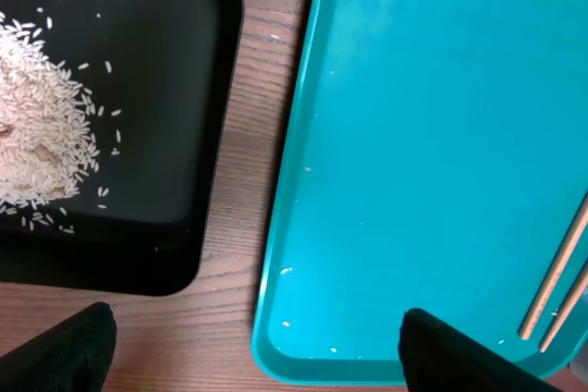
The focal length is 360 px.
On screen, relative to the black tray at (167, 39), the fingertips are lower.
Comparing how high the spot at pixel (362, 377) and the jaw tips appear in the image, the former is lower.
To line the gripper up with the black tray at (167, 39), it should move 51 mm to the left and 64 mm up.
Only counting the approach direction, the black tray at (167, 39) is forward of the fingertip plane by 144 mm.
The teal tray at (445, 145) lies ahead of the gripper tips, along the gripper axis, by 162 mm.
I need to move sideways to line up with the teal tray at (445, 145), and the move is 128 mm to the right.
